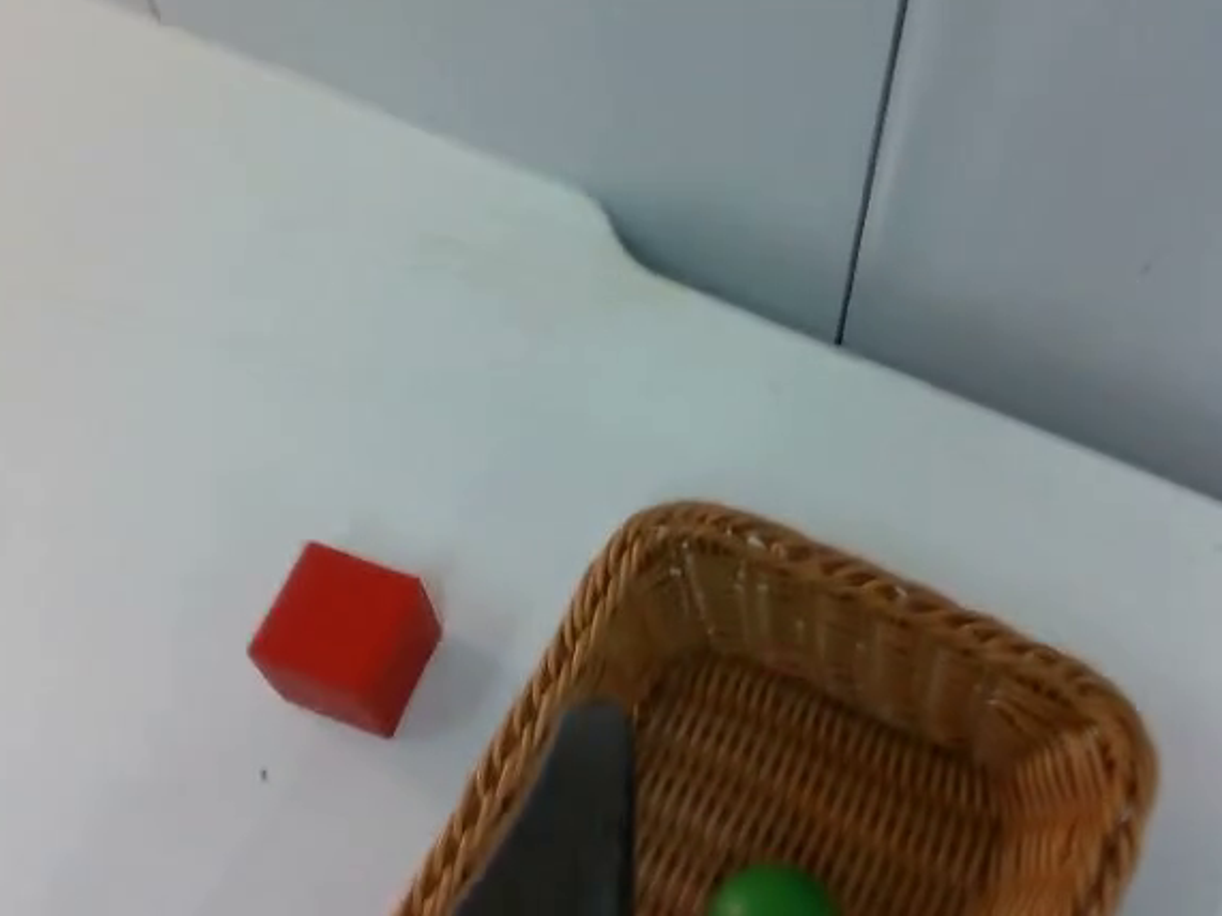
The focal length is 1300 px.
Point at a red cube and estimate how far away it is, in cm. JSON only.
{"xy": [347, 636], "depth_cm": 46.8}
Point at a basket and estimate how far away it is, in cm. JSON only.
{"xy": [852, 728], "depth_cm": 47.6}
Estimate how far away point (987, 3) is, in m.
0.437
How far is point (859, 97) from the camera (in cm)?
49.9
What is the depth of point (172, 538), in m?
0.549
